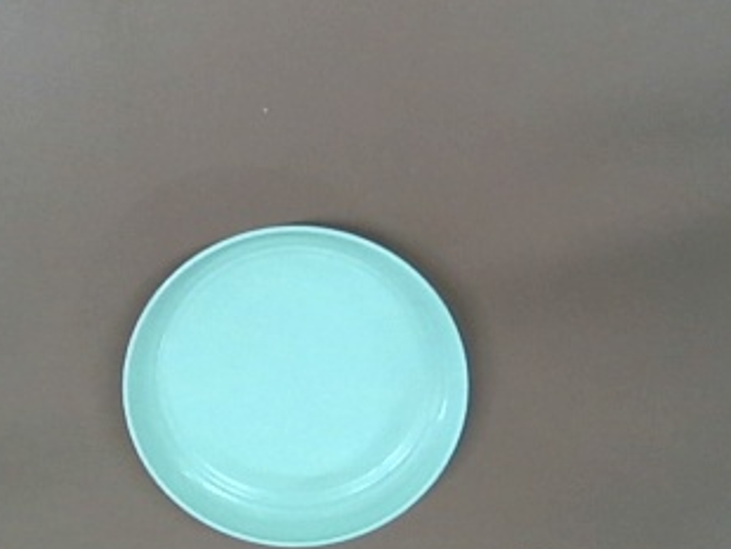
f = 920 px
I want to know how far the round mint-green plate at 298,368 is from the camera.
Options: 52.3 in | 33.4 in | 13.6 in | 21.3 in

21.3 in

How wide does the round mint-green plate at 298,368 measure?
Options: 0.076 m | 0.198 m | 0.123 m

0.198 m

